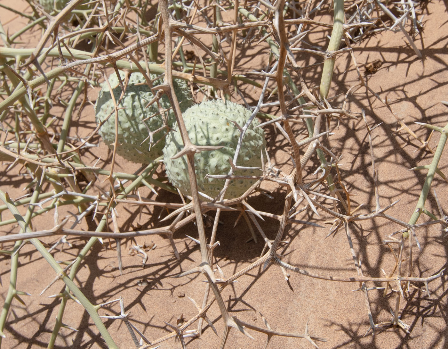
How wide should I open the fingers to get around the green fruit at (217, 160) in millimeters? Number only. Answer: 98
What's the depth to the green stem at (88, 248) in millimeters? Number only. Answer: 566
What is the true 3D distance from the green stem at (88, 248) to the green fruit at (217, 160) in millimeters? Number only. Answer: 156
